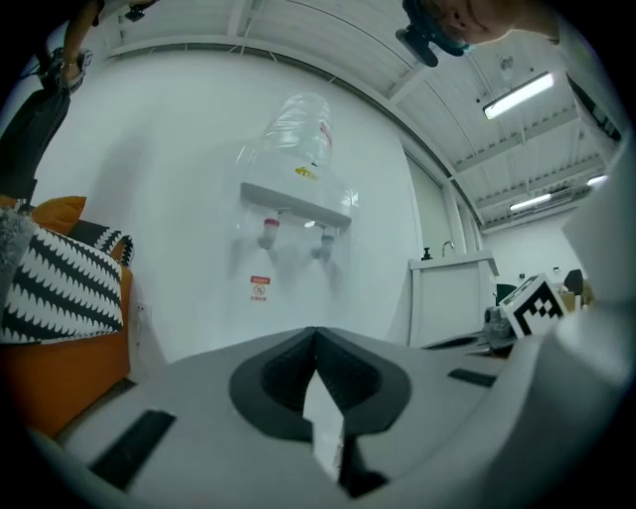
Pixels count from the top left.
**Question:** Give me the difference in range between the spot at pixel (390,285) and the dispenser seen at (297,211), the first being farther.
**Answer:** about 0.480 meters

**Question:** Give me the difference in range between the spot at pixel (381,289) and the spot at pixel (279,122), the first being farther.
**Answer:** about 0.367 meters

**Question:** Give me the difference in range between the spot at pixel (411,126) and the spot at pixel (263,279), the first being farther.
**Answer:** about 1.213 meters

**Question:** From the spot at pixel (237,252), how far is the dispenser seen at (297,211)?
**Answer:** about 0.143 meters

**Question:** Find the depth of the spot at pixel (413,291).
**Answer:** about 0.852 meters

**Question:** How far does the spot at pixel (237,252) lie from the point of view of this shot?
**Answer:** about 0.241 meters

